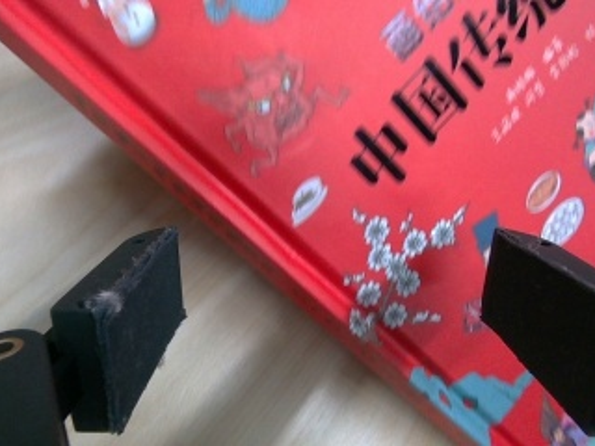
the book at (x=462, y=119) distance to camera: 12.0 cm.
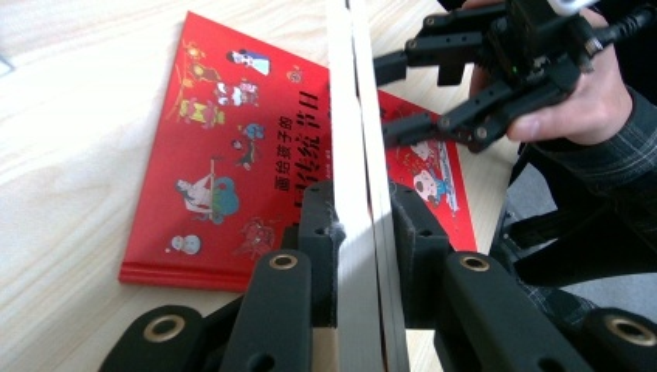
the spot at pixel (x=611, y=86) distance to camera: 21.8 cm.
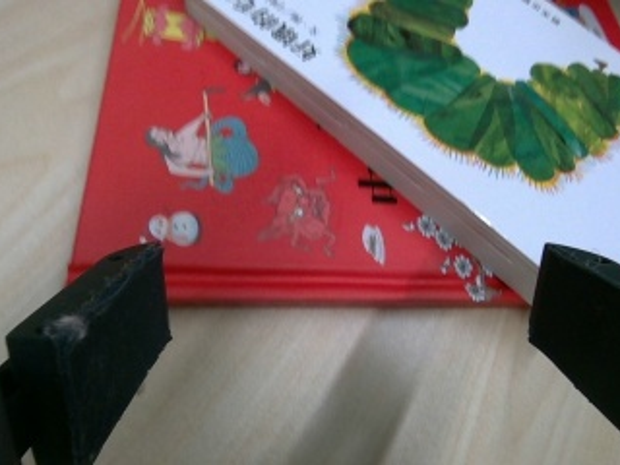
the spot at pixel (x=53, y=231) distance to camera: 12.0 cm.
